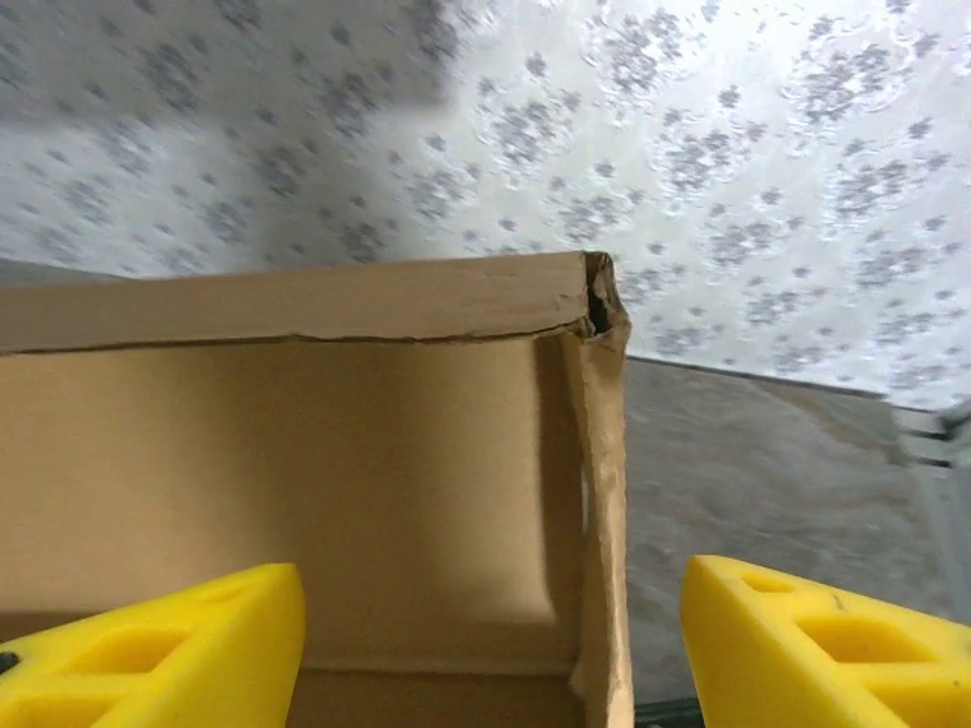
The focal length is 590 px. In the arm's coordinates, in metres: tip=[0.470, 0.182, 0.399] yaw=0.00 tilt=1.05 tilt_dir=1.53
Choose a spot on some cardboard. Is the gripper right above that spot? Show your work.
Cardboard: pixel (402, 428)
Spot straight below the gripper: (466, 689)
Gap right in the image: about -0.021 m
Gap up in the image: about 0.058 m
Image right, in the arm's axes = (cos(yaw), sin(yaw)) = (cos(0.00), sin(0.00)) = (1.000, 0.000)
Image up, in the arm's axes = (-sin(yaw), cos(yaw)) = (0.000, 1.000)
Move = gap right * image right + gap up * image up = -0.021 * (1.000, 0.000) + 0.058 * (0.000, 1.000) = (-0.021, 0.058) m
Goal = tip + move = (0.470, 0.182) + (-0.021, 0.058) = (0.449, 0.240) m
Distance to move = sqrt((-0.021)^2 + 0.058^2) = 0.062 m
Lined up (within 0.02 m)? 0.062 >= 0.02, so no
